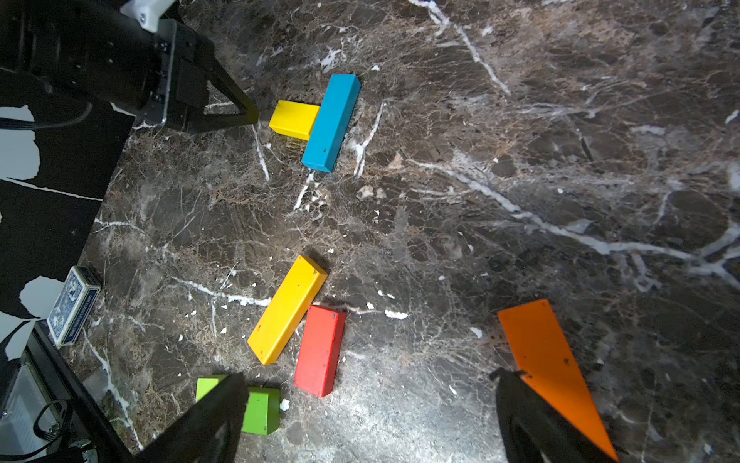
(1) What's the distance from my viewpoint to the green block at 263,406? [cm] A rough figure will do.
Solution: Roughly 22 cm.
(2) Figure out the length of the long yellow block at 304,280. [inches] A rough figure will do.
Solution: Roughly 4 in.
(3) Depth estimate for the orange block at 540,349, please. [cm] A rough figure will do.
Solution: Roughly 15 cm.
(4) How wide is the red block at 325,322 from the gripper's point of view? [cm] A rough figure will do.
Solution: Roughly 3 cm.
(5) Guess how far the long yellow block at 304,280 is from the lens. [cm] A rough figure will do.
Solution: Roughly 22 cm.
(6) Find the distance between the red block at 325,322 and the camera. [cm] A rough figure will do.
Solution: Roughly 21 cm.
